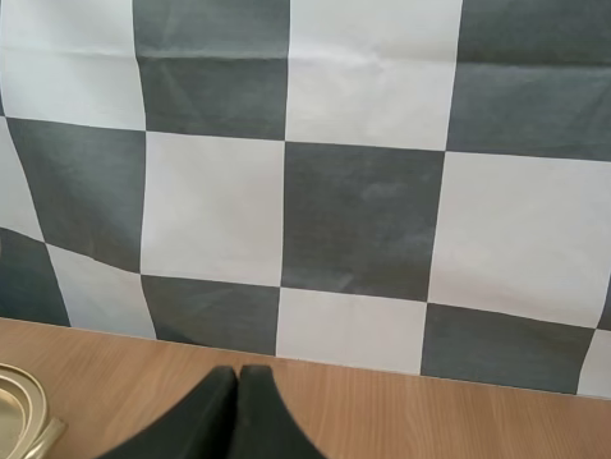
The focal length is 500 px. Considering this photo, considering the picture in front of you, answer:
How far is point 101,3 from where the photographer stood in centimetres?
49.7

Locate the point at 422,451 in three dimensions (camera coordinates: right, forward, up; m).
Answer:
(0.103, 0.427, -0.195)

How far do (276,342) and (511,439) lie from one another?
0.251 meters

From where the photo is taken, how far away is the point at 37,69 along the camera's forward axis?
527mm

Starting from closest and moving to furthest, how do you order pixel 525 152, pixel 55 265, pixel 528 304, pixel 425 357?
pixel 525 152
pixel 528 304
pixel 425 357
pixel 55 265

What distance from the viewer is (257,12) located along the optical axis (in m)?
0.476

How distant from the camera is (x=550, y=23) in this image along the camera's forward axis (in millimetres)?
413

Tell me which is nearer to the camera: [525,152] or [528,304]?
[525,152]

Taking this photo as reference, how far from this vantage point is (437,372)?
52.3 centimetres

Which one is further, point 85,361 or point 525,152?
point 85,361

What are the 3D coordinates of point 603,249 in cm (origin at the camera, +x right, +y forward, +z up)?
(26.9, 44.7, -1.9)

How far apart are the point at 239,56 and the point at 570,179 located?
1.074 feet

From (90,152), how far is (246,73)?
19.7cm

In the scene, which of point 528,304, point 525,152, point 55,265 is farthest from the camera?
point 55,265

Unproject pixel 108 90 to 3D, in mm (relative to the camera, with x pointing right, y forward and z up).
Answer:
(-208, 522, 146)

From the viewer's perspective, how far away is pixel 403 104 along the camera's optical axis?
46.9 centimetres

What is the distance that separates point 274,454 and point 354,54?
0.445 metres

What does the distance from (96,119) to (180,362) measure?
27.7 centimetres

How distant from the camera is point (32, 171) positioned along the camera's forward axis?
22.36 inches

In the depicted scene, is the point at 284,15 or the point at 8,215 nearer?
the point at 284,15

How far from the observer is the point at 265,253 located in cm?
53.5

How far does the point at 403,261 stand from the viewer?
506mm

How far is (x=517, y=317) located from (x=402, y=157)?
7.68 inches
